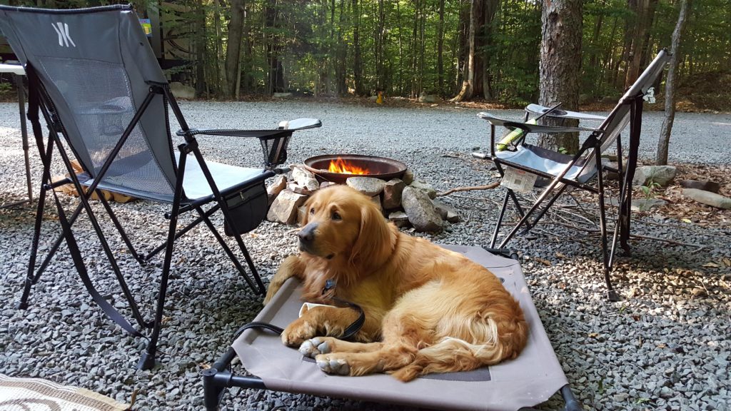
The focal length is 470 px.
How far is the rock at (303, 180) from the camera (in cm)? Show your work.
Edge pixels: (291, 173), (319, 187)
True size ≈ 27.2 cm
Apparent size = √((319 - 291)² + (187 - 173)²) = 31 px
Depth = focal length · true size / apparent size = 470 · 27.2 / 31 = 412.4 cm
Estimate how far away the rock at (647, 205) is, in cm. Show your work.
Edge pixels: (631, 203), (668, 203)
True size ≈ 37.4 cm
Apparent size = 668 - 631 = 37 px
Depth = focal length · true size / apparent size = 470 · 37.4 / 37 = 475.1 cm
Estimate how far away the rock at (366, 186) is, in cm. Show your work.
Edge pixels: (346, 179), (383, 190)
True size ≈ 32.7 cm
Apparent size = √((383 - 346)² + (190 - 179)²) = 39 px
Depth = focal length · true size / apparent size = 470 · 32.7 / 39 = 394.1 cm
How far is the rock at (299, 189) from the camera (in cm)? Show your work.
Edge pixels: (287, 183), (309, 194)
True size ≈ 22.1 cm
Apparent size = √((309 - 287)² + (194 - 183)²) = 25 px
Depth = focal length · true size / apparent size = 470 · 22.1 / 25 = 415.5 cm
